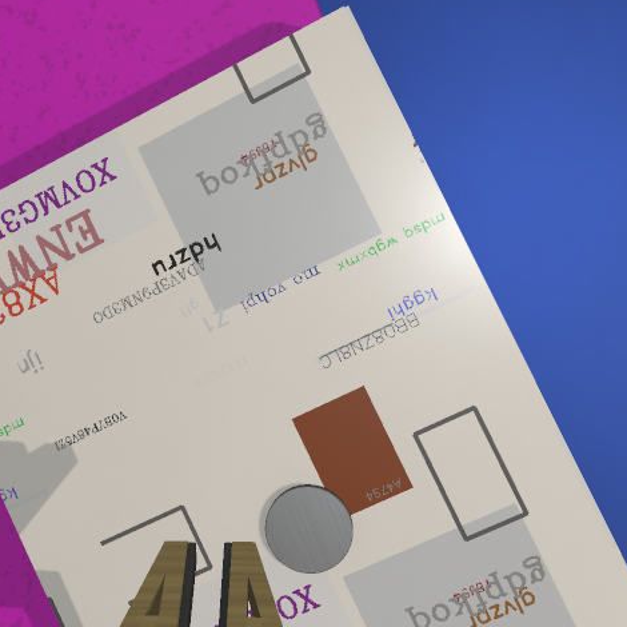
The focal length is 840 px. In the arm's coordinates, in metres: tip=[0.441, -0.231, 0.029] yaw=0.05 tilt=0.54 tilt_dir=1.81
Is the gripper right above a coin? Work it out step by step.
Coin: pixel (308, 528)
Spot straight below the gripper: (253, 480)
Offset right in the image ≈ 0.012 m
Offset up in the image ≈ -0.011 m
Image right, in the arm's axes = (cos(yaw), sin(yaw)) = (cos(0.05), sin(0.05)) = (0.999, 0.050)
Image up, in the arm's axes = (-sin(yaw), cos(yaw)) = (-0.050, 0.999)
Move = offset right * image right + offset up * image up = 0.012 * (0.999, 0.050) + (-0.011) * (-0.050, 0.999) = (0.013, -0.010) m
New position = tip + move = (0.441, -0.231) + (0.013, -0.010) = (0.454, -0.241) m
Distance to move = sqrt(0.013^2 + (-0.010)^2) = 0.016 m
Lined up (within 0.02 m)? 0.016 < 0.02, so yes
